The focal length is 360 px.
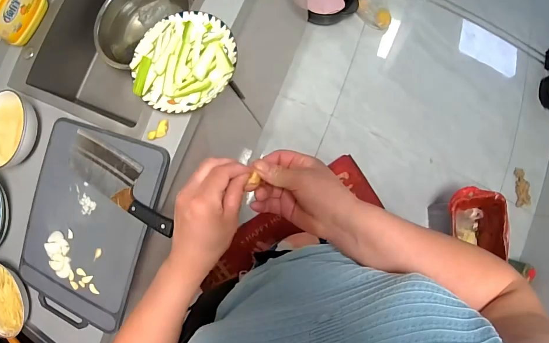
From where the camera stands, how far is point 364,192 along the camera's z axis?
1.37m

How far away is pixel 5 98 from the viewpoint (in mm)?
613

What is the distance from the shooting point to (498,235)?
1027mm

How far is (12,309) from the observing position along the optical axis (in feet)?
1.93

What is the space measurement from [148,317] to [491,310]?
351mm

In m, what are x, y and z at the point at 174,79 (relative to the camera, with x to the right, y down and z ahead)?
(-0.168, -0.159, 0.585)

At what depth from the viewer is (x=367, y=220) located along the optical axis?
35.8cm

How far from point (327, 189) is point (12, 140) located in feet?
2.24

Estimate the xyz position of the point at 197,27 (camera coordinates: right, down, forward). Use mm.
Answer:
(-132, -265, 608)

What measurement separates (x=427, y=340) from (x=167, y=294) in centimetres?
25.1

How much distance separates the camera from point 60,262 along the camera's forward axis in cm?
62.0

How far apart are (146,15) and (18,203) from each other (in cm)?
57.7

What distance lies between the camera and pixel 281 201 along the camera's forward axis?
1.376 ft

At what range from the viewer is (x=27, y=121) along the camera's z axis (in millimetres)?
598

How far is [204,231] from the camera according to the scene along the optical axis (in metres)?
0.34

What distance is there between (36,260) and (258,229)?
880 mm

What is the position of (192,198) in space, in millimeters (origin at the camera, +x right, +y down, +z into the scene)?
(-80, 26, 341)
